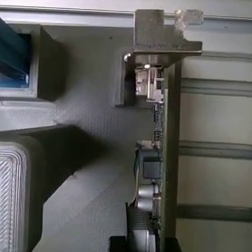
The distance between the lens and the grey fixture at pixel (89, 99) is 21.6 cm.
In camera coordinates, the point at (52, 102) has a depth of 21.5 cm.
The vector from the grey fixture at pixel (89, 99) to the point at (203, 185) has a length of 8.8 cm.
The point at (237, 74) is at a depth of 22.1 cm.
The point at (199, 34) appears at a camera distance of 22.1 cm.
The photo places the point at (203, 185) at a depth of 22.2 cm.
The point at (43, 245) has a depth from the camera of 21.8 cm.
